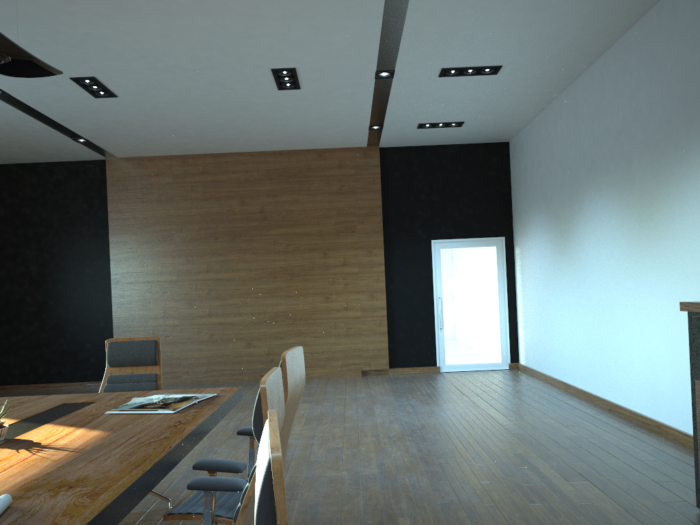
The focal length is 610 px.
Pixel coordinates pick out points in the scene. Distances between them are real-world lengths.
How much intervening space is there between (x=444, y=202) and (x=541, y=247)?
6.55 ft

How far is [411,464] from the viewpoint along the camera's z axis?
188 inches

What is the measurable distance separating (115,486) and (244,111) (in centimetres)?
645

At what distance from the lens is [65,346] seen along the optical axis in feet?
32.4

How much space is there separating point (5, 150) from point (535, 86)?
7552mm

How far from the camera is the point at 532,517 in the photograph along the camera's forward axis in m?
3.57

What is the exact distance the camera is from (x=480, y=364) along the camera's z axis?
32.4 feet

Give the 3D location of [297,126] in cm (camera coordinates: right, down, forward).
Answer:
(-73, -229, 846)

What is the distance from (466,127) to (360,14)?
4117 millimetres

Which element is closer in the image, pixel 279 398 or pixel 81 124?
pixel 279 398

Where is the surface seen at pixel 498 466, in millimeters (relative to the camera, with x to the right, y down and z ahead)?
(1132, 1341, 4611)

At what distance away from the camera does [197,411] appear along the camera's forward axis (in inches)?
123

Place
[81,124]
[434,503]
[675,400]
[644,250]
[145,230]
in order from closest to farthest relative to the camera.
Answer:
1. [434,503]
2. [675,400]
3. [644,250]
4. [81,124]
5. [145,230]

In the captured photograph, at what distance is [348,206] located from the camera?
9.79 metres

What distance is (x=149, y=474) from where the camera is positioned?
2.10 m

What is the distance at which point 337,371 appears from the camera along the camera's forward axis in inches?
385

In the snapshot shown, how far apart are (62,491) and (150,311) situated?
27.0 ft

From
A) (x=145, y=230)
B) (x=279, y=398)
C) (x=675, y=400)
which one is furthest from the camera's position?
(x=145, y=230)

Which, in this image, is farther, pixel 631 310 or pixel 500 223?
pixel 500 223

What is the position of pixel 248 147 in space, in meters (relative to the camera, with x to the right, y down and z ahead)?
(-1.60, -2.24, 9.54)

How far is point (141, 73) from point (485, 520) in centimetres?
533

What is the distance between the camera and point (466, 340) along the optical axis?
9917 mm

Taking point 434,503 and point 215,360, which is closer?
point 434,503
